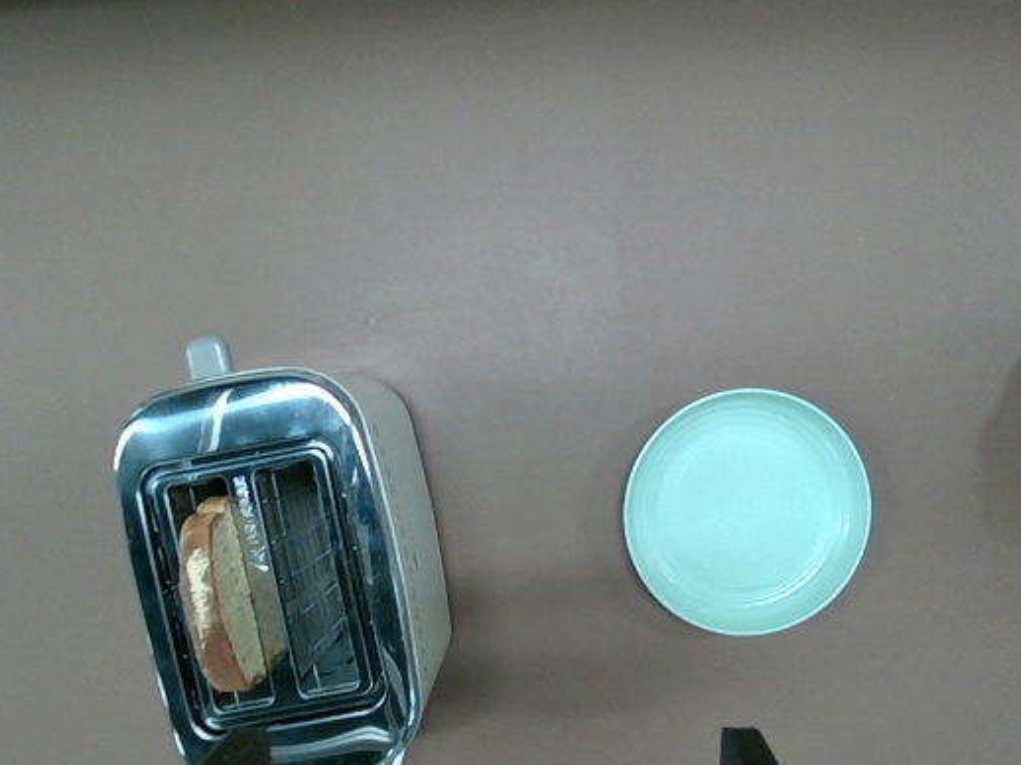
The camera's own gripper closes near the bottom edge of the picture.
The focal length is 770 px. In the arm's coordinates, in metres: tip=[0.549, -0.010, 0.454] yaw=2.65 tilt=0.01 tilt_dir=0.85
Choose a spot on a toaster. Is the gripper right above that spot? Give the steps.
Toaster: pixel (371, 566)
Spot straight below the gripper: (536, 477)
Error right in the picture ≈ -0.095 m
Error up in the picture ≈ -0.028 m
Picture right, in the arm's axes = (cos(yaw), sin(yaw)) = (cos(2.65), sin(2.65)) = (-0.882, 0.472)
Picture up, in the arm's axes = (-sin(yaw), cos(yaw)) = (-0.472, -0.882)
Move = error right × picture right + error up × picture up = -0.095 × (-0.882, 0.472) + (-0.028) × (-0.472, -0.882) = (0.097, -0.020) m
Goal = tip + move = (0.549, -0.010) + (0.097, -0.020) = (0.646, -0.030) m
Distance to move = √(0.097² + (-0.020)²) = 0.099 m
Lined up (within 0.02 m)? 0.099 ≥ 0.02, so no
